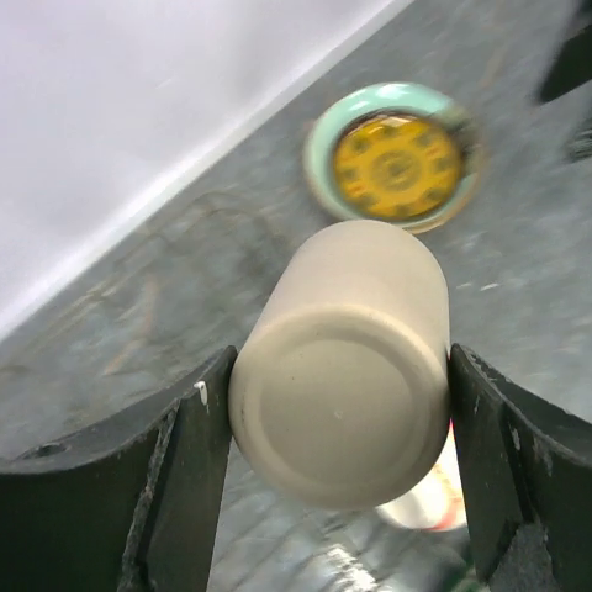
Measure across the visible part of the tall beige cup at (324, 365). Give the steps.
Actual size: about 5.6 cm
Endpoints: (236, 365), (445, 365)
Apparent size = 445 - 236 = 209 px
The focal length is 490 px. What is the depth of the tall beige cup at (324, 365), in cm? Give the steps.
Distance = focal length * actual size / apparent size = 490 * 5.6 / 209 = 13.1 cm
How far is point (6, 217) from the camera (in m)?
0.47
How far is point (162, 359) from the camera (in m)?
0.52
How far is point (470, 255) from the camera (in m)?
0.54
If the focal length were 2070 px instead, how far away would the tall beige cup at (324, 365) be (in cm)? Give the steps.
Distance = focal length * actual size / apparent size = 2070 * 5.6 / 209 = 55.5 cm
